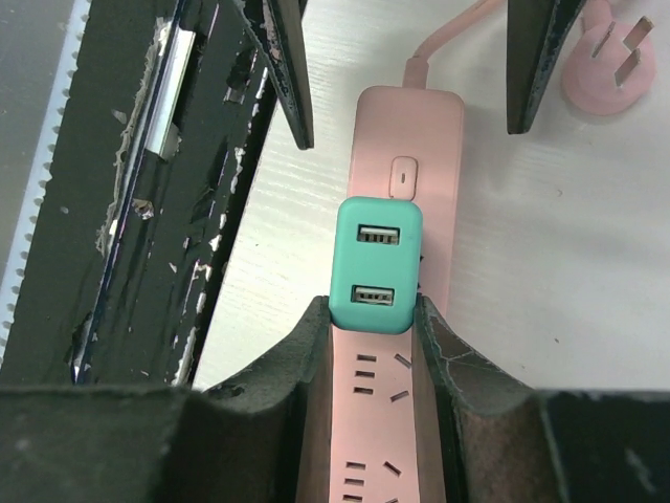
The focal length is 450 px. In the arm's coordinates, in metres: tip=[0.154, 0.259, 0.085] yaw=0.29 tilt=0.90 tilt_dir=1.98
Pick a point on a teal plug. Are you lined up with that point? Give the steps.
Teal plug: pixel (376, 261)
Going straight down, the gripper lands at: (373, 304)
Offset right in the image ≈ 0.003 m
Offset up in the image ≈ 0.014 m
Image right, in the arm's axes = (cos(yaw), sin(yaw)) = (cos(0.29), sin(0.29)) = (0.958, 0.286)
Image up, in the arm's axes = (-sin(yaw), cos(yaw)) = (-0.286, 0.958)
Move = offset right × image right + offset up × image up = 0.003 × (0.958, 0.286) + 0.014 × (-0.286, 0.958) = (-0.001, 0.014) m
New position = tip + move = (0.154, 0.259) + (-0.001, 0.014) = (0.153, 0.273) m
Distance to move = √((-0.001)² + 0.014²) = 0.014 m
Lined up (within 0.02 m)? 0.014 < 0.02, so yes
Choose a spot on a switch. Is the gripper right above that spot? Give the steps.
Switch: pixel (404, 170)
Going straight down, the gripper lands at: (373, 304)
Offset right in the image ≈ 0.007 m
Offset up in the image ≈ 0.049 m
Image right, in the arm's axes = (cos(yaw), sin(yaw)) = (cos(0.29), sin(0.29)) = (0.958, 0.286)
Image up, in the arm's axes = (-sin(yaw), cos(yaw)) = (-0.286, 0.958)
Move = offset right × image right + offset up × image up = 0.007 × (0.958, 0.286) + 0.049 × (-0.286, 0.958) = (-0.007, 0.049) m
New position = tip + move = (0.154, 0.259) + (-0.007, 0.049) = (0.147, 0.308) m
Distance to move = √((-0.007)² + 0.049²) = 0.049 m
Lined up (within 0.02 m)? 0.049 ≥ 0.02, so no
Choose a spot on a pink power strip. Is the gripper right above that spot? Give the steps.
Pink power strip: pixel (409, 119)
Going straight down, the gripper lands at: (373, 304)
Offset right in the image ≈ 0.009 m
Offset up in the image ≈ 0.069 m
Image right, in the arm's axes = (cos(yaw), sin(yaw)) = (cos(0.29), sin(0.29)) = (0.958, 0.286)
Image up, in the arm's axes = (-sin(yaw), cos(yaw)) = (-0.286, 0.958)
Move = offset right × image right + offset up × image up = 0.009 × (0.958, 0.286) + 0.069 × (-0.286, 0.958) = (-0.011, 0.069) m
New position = tip + move = (0.154, 0.259) + (-0.011, 0.069) = (0.143, 0.328) m
Distance to move = √((-0.011)² + 0.069²) = 0.070 m
Lined up (within 0.02 m)? 0.070 ≥ 0.02, so no
